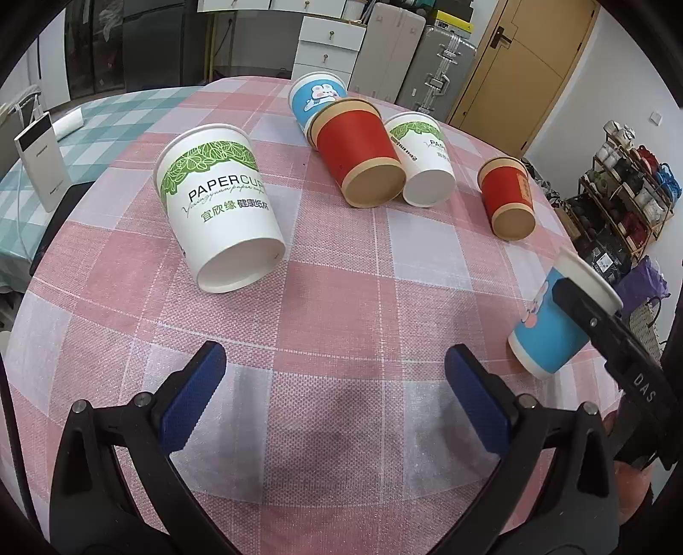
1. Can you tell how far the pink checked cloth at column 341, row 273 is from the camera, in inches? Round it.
Maybe 7 inches.
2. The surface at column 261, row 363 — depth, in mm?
Maybe 133 millimetres.
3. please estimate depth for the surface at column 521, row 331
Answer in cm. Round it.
Estimated at 15 centimetres.
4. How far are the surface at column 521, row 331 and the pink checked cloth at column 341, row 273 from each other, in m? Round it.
Looks like 0.14 metres.
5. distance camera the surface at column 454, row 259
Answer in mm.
217 millimetres from the camera.
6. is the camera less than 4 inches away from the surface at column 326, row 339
nope
